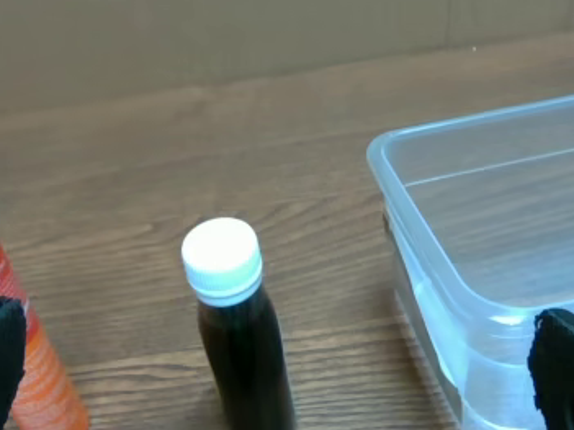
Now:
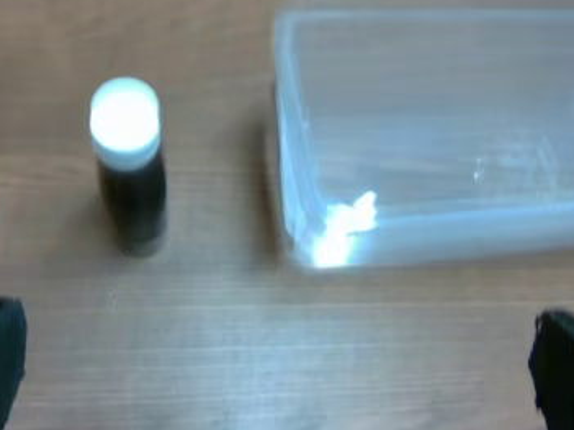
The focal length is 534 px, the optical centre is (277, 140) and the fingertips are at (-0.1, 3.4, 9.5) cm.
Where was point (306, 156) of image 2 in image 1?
[440, 254]
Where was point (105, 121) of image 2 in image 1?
[198, 250]
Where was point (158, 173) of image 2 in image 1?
[267, 315]
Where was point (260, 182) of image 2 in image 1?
[401, 348]
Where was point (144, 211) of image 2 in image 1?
[260, 371]
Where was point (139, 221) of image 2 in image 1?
[258, 389]
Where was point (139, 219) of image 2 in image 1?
[256, 386]
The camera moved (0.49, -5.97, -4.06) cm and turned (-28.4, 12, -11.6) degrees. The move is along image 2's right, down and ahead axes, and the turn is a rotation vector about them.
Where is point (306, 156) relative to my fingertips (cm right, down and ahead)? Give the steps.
Match in image 1: (440, 254)
Lens distortion: small
Corrected for the turn = (440, 254) rotated by (28.4, -12, 11.6) degrees = (325, 4)
Parallax in y = 4 - 156 = -152 px
Pixels from centre = 4 - 140 = -136 px
Depth = (focal length * move down - pixels from centre * move ahead) / parallax = (534 * (-5.97) - (-136) * (-4.06)) / (-152) = (-3187.98 - 552.16) / (-152) = -3740.14 / (-152) = 24.6 cm
Right of the camera = (x - centre x) * depth / focal length = (306 - 277) * 24.6 / 534 = 1.3 cm
Down from the camera = (y - centre y) * depth / focal length = (156 - 140) * 24.6 / 534 = 0.7 cm
From the fingertips = (right, down, depth) - fingertips = (1.3, 0.7, 24.6) - (-0.1, 3.4, 9.5) = (1.4, -2.7, 15.1) cm
Between the fingers? no
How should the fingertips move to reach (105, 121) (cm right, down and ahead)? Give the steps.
Match in image 1: (198, 250)
Lens distortion: small
Corrected for the turn = (198, 250) rotated by (28.4, -12, 11.6) degrees = (78, -54)
Parallax in y = -54 - 121 = -175 px
Pixels from centre = -54 - 140 = -194 px
Depth = (focal length * move down - pixels from centre * move ahead) / parallax = (534 * (-5.97) - (-194) * (-4.06)) / (-175) = (-3187.98 - 787.64) / (-175) = -3975.62 / (-175) = 22.7 cm
Right of the camera = (x - centre x) * depth / focal length = (105 - 277) * 22.7 / 534 = -7.3 cm
Down from the camera = (y - centre y) * depth / focal length = (121 - 140) * 22.7 / 534 = -0.8 cm
From the fingertips = (right, down, depth) - fingertips = (-7.3, -0.8, 22.7) - (-0.1, 3.4, 9.5) = (-7.2, -4.2, 13.2) cm
Between the fingers? no
